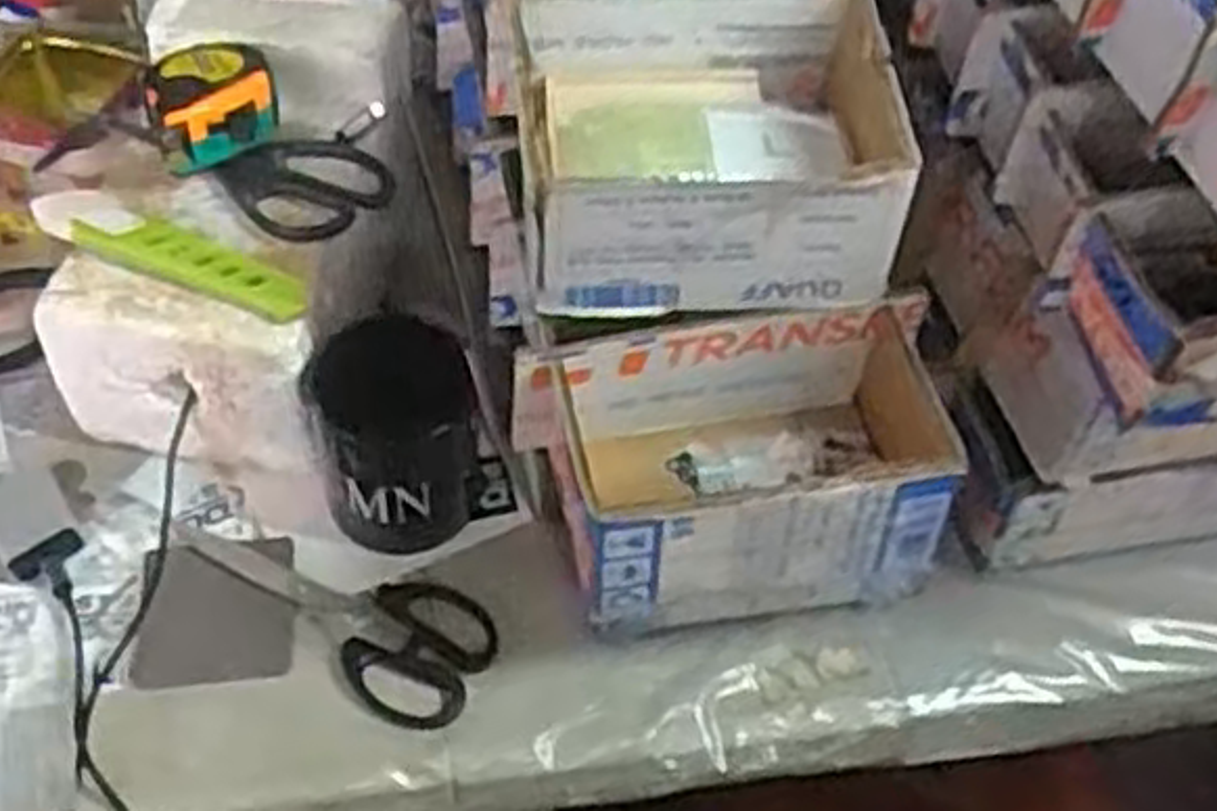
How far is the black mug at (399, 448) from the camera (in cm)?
68.9
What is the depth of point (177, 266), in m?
0.686
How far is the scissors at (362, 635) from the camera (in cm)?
69.5
